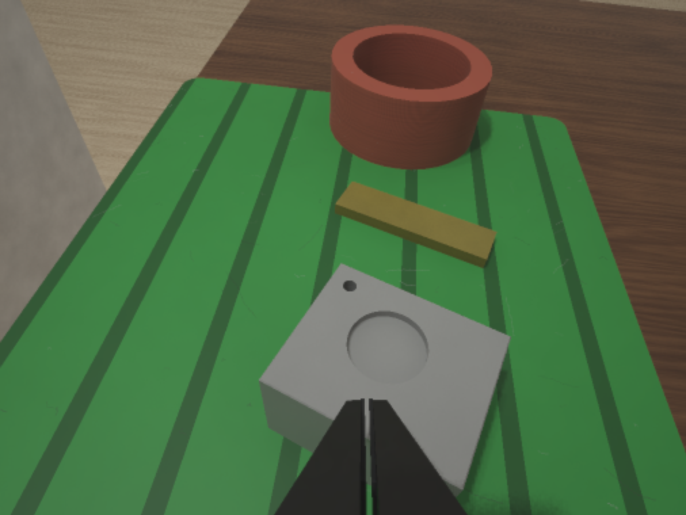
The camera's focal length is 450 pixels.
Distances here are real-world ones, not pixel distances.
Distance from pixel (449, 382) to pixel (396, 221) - 5 inches
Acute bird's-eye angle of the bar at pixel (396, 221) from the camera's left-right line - 26 degrees
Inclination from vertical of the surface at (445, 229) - 90 degrees
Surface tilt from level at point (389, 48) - 90 degrees
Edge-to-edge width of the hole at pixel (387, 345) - 1 inch
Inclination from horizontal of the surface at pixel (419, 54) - 90 degrees
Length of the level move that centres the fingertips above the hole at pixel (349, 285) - 2 inches
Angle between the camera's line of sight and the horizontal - 49 degrees
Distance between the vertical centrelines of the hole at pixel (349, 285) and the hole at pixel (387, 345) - 1 inch
